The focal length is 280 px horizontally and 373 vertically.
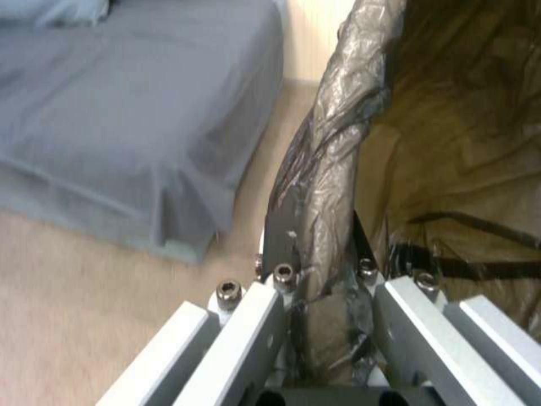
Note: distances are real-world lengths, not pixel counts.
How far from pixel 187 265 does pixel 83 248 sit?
0.312 meters

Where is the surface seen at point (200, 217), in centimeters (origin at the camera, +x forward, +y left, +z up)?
(54.0, 13.7, -1.4)

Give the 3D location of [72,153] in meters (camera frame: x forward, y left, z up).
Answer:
(0.497, 0.360, 0.075)

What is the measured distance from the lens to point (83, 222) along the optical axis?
0.742 metres

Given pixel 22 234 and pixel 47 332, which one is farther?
pixel 22 234

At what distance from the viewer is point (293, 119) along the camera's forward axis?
102.8 cm

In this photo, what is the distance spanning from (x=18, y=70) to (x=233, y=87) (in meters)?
0.538

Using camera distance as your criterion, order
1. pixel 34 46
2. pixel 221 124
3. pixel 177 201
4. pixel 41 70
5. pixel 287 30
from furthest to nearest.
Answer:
pixel 287 30 → pixel 34 46 → pixel 41 70 → pixel 221 124 → pixel 177 201

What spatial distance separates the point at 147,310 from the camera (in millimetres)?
637

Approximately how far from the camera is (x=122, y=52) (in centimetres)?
70.6

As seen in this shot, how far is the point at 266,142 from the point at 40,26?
0.771m

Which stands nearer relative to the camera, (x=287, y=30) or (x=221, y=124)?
(x=221, y=124)

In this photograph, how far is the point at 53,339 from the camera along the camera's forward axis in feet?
2.014

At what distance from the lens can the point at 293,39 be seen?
3.564 feet

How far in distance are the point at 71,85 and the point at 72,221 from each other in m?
0.294

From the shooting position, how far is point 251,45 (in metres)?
0.716

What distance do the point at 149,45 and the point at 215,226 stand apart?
1.429 ft

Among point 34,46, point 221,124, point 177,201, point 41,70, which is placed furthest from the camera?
point 34,46

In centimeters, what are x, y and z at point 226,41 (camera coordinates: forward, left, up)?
(70.3, 11.5, 31.9)

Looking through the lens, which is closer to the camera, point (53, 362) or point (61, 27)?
point (53, 362)

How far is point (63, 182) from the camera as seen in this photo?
0.526m

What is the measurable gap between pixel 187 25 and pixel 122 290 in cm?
56.8

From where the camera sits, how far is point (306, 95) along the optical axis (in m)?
1.115
